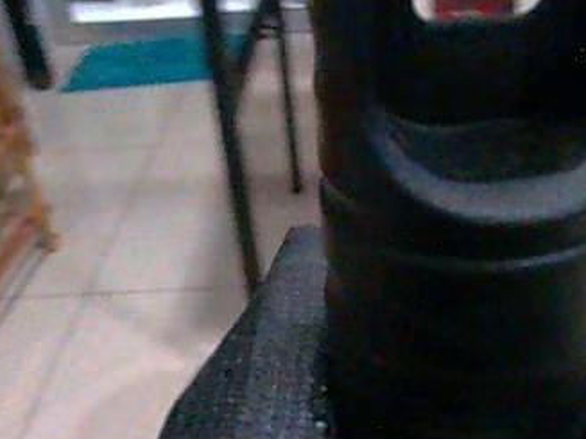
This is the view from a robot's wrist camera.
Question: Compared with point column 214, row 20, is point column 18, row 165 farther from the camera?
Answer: Yep.

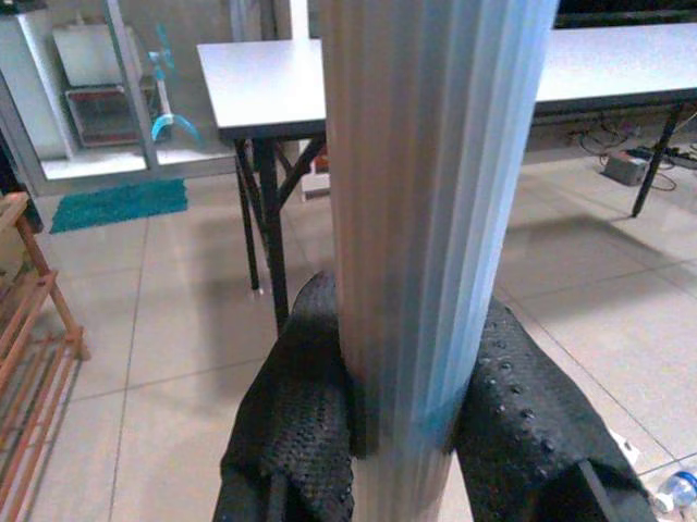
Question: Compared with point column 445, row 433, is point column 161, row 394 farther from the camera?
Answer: Yep.

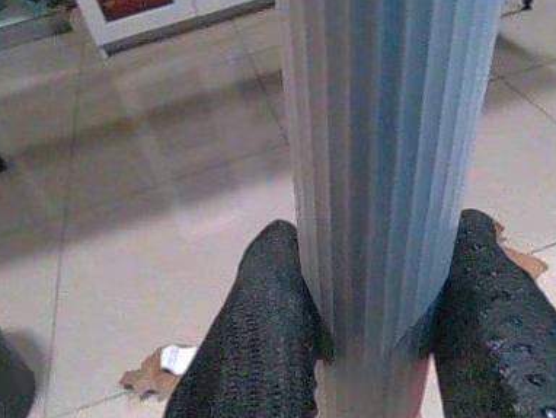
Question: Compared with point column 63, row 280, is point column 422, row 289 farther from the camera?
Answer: Nope.

